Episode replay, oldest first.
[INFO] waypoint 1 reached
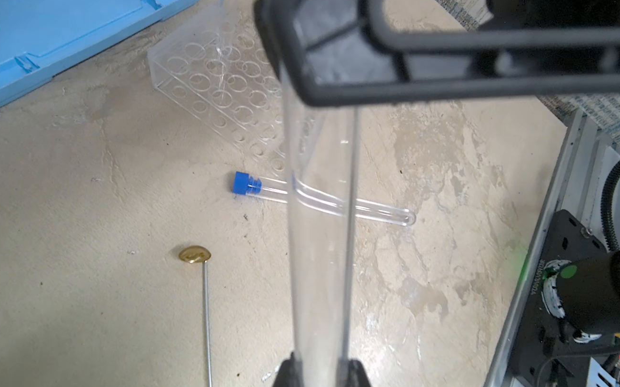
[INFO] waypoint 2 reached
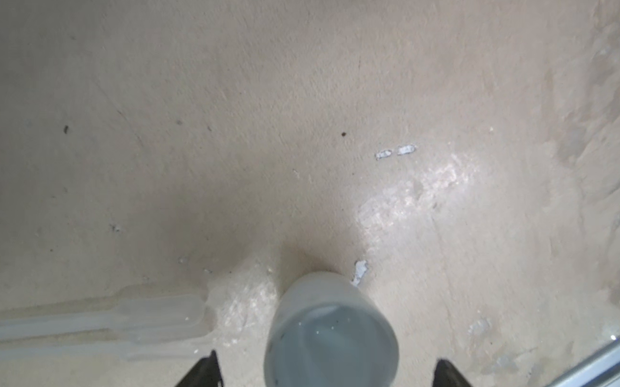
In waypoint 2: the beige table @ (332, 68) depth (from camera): 11.9 cm.
